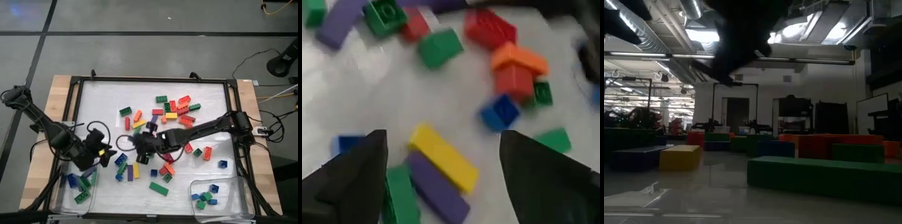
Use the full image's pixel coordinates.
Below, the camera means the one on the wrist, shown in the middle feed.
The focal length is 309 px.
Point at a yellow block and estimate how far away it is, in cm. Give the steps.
Location: (443, 157)
Opposite edges: (413, 131), (476, 184)
Size in the image = sqrt((476 - 413)^2 + (184 - 131)^2) = 82 px
Physical size ≈ 8.1 cm
Distance = focal length * physical size / size in the image = 309 * 8.1 / 82 = 30.5 cm
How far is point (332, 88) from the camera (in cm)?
27.5
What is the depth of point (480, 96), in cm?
35.6
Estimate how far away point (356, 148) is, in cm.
8.9
